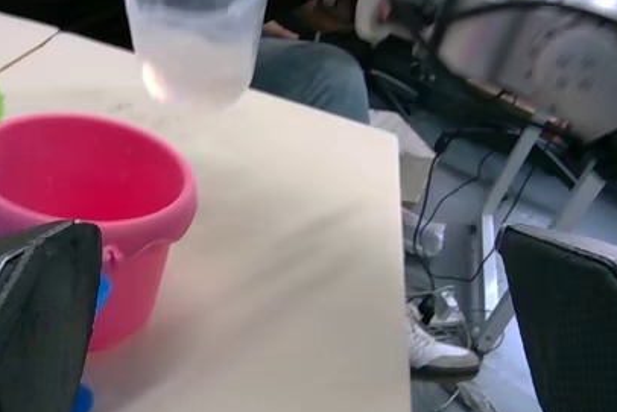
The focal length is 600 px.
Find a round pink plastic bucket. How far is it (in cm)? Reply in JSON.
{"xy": [151, 189], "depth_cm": 34.9}
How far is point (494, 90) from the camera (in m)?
0.33
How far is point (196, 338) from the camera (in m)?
0.36
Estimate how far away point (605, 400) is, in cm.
7.1
